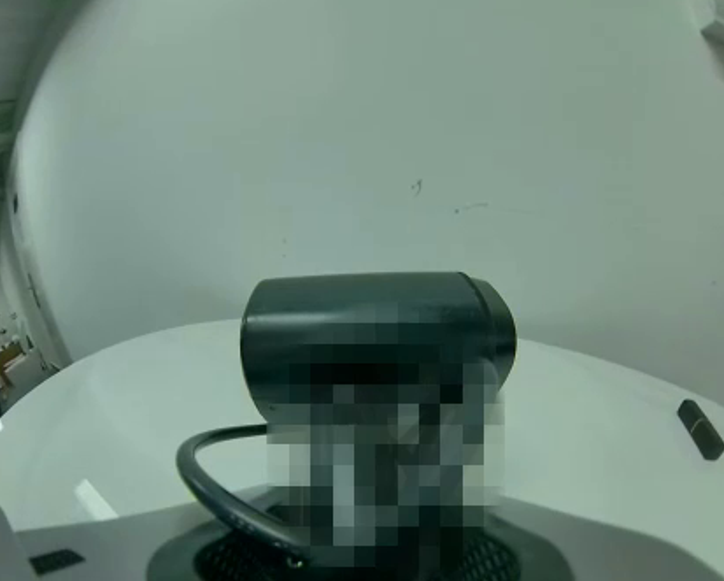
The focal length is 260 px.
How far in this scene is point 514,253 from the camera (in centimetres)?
33.8

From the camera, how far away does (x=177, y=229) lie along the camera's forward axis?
1.652ft

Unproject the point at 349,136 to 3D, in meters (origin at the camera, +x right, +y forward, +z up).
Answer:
(-0.016, 0.350, 0.212)

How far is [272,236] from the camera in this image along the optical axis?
43.5 centimetres

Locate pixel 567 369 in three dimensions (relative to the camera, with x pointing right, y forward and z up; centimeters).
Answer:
(28.4, 30.0, -9.6)

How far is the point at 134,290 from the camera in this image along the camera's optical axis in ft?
2.07

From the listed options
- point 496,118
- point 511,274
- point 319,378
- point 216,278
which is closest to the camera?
point 319,378

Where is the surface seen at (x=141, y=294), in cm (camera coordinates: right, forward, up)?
(-62.0, 62.1, 1.7)

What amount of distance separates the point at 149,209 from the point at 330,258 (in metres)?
0.47

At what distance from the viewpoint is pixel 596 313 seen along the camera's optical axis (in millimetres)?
324

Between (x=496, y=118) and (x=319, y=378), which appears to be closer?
(x=319, y=378)

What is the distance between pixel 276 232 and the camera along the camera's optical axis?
1.415 feet

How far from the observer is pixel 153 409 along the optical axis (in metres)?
0.28

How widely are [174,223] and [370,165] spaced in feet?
1.43

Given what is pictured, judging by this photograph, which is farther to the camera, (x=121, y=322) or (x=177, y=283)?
(x=121, y=322)

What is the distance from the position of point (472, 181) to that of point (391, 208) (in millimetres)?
111

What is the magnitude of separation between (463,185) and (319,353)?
0.32m

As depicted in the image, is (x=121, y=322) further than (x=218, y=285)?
Yes

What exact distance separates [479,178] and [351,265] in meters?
0.22

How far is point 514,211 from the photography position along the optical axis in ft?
1.06

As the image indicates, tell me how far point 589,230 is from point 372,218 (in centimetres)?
30.0

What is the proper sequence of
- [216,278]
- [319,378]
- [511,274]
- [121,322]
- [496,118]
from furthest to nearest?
[121,322], [216,278], [511,274], [496,118], [319,378]

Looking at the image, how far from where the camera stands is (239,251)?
467 millimetres
